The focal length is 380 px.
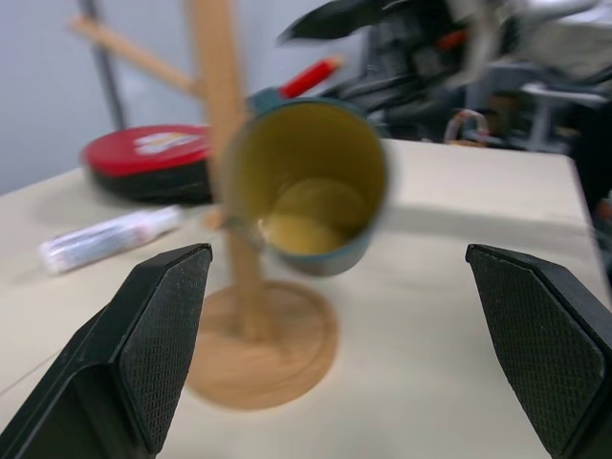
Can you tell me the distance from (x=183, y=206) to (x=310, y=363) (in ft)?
1.068

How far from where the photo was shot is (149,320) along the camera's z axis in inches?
2.60

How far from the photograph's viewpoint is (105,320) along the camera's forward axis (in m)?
0.063

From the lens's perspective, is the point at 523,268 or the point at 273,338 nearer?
the point at 523,268

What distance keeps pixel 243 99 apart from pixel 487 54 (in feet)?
0.512

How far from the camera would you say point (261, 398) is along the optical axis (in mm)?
242

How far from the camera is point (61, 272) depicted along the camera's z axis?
1.247 ft

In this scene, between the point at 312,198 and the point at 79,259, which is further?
the point at 79,259

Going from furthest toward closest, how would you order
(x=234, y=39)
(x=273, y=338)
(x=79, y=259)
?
(x=79, y=259), (x=273, y=338), (x=234, y=39)

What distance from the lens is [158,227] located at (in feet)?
1.407

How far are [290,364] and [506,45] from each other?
0.848 feet

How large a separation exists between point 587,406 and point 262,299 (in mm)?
222

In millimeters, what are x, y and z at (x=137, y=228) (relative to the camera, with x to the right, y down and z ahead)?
(-185, -3, 414)

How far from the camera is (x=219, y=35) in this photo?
0.183 meters

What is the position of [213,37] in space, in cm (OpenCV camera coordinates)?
(-4.5, -9.4, 18.3)

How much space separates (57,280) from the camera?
0.373 meters

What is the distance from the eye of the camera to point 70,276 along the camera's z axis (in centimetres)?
37.7
